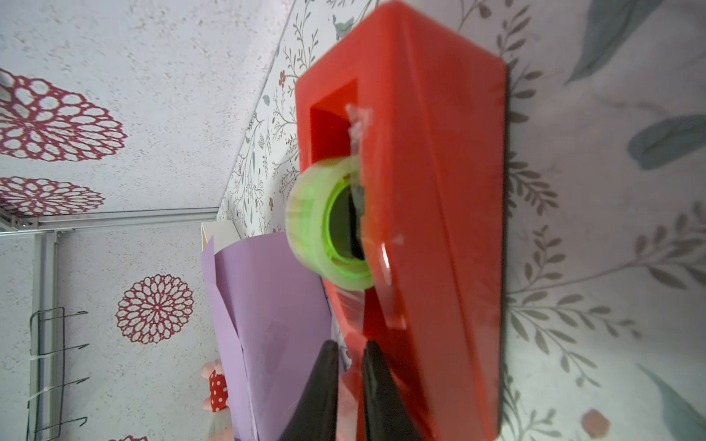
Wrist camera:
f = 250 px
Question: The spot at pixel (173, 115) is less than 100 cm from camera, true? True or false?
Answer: True

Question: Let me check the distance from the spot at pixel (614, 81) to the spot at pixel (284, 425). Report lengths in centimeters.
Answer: About 23.7 cm

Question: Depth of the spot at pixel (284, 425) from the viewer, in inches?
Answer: About 6.8 in

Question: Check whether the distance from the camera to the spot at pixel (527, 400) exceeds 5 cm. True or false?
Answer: True

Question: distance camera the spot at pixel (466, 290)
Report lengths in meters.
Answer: About 0.085 m

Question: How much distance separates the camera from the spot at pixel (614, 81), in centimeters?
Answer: About 7.6 cm

